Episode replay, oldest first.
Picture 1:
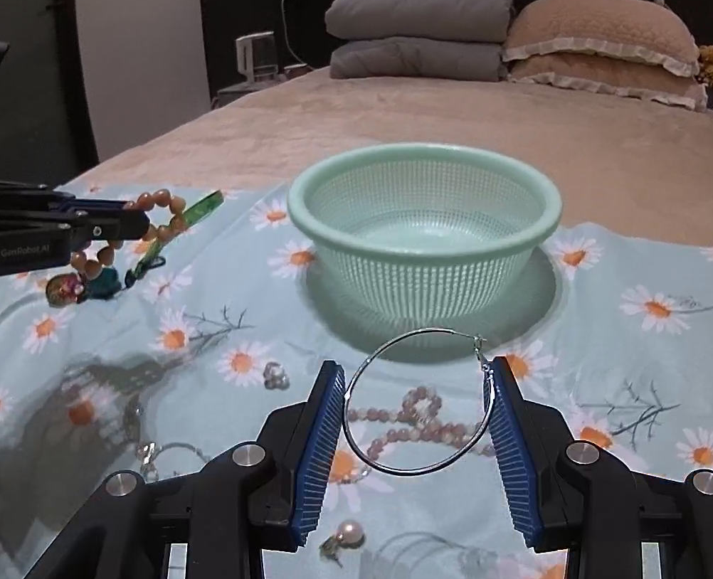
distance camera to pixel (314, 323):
321 mm
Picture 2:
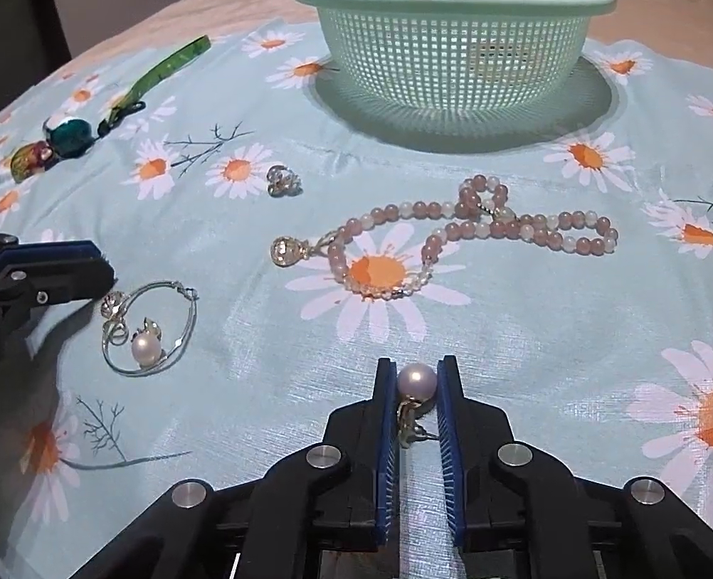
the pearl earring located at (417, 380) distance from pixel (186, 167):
187 mm
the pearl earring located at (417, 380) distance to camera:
118 mm
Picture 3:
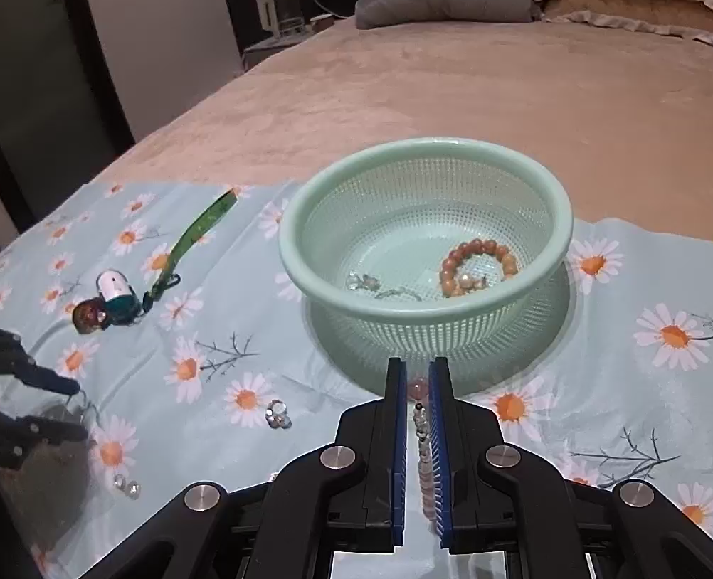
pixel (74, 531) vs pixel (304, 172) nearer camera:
Pixel (74, 531)
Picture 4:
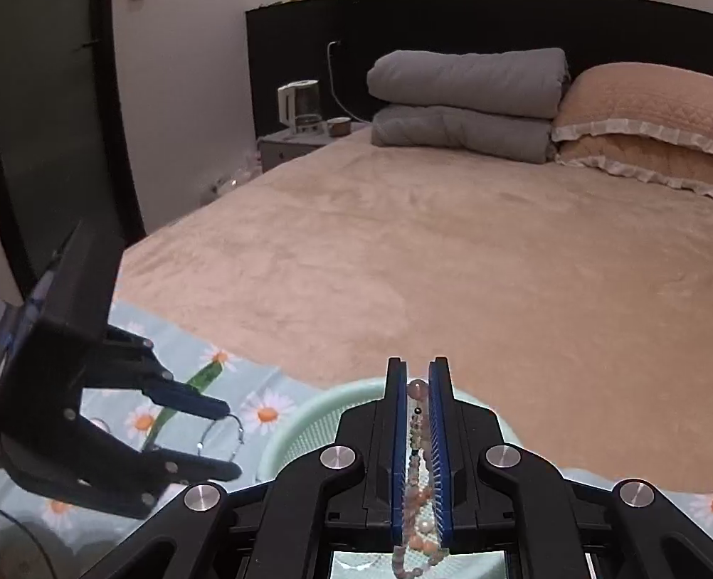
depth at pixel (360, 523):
68 mm
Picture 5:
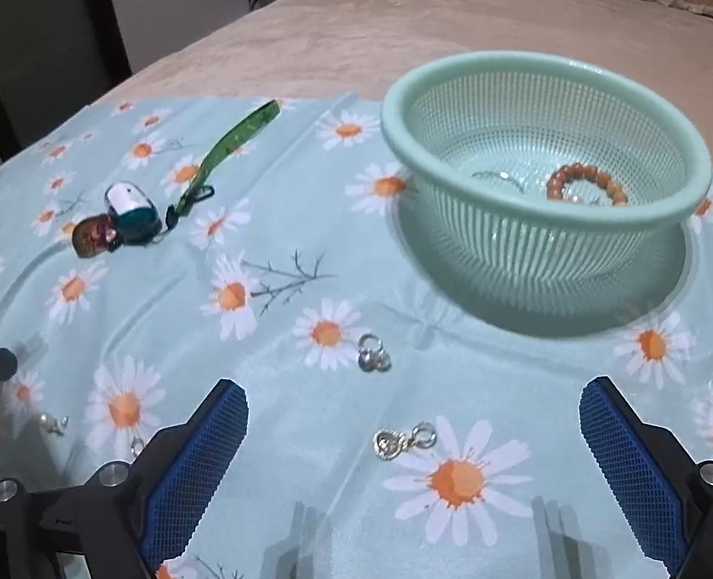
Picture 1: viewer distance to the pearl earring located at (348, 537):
184 mm
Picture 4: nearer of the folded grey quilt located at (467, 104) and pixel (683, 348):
Pixel (683, 348)
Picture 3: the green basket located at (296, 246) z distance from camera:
300 mm
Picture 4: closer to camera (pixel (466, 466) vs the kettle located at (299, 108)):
Pixel (466, 466)
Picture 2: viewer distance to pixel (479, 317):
141 mm
